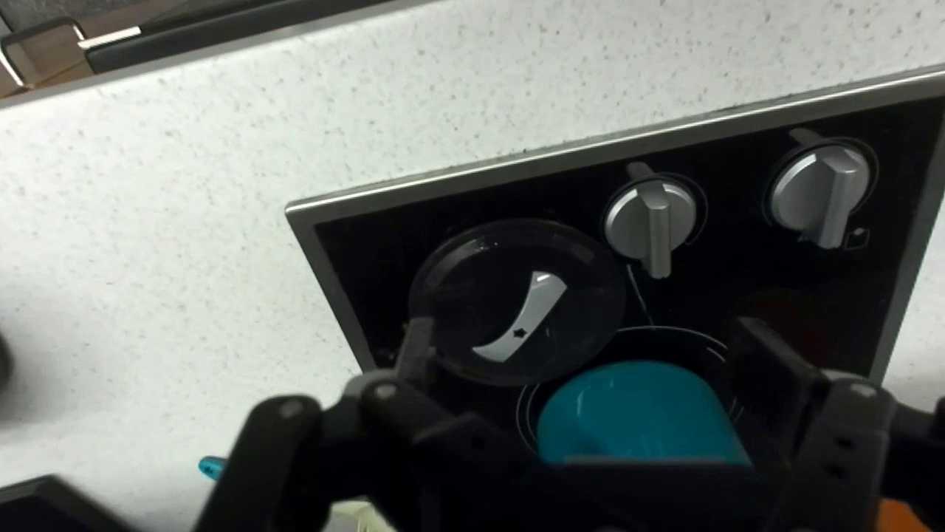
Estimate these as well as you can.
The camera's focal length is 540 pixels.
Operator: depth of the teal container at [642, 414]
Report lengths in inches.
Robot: The camera is 11 in from the teal container at [642, 414].
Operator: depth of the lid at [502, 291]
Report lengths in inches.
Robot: The camera is 11 in from the lid at [502, 291].
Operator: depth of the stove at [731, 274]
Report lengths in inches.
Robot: The camera is 11 in from the stove at [731, 274].
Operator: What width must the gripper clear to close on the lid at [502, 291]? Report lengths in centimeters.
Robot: Around 11 cm across.
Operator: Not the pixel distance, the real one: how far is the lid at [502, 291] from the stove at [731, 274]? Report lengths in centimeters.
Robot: I'd say 12 cm.
